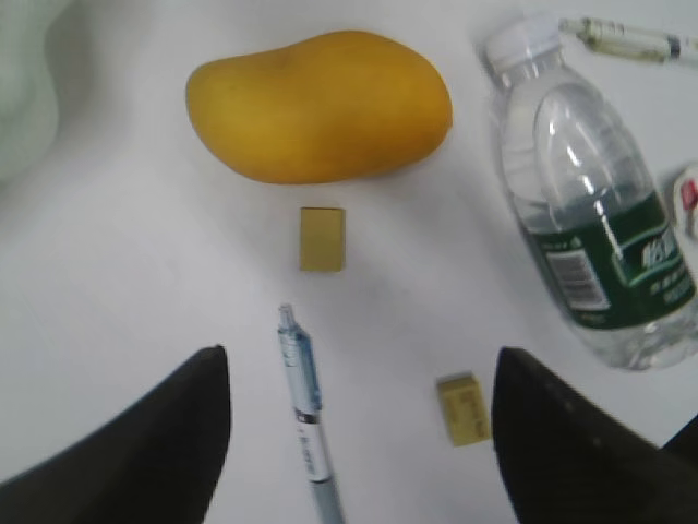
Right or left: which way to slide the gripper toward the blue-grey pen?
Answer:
left
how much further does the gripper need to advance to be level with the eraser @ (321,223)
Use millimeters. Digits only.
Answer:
153
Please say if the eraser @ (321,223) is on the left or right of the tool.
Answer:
left
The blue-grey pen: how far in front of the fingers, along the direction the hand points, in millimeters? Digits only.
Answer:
141
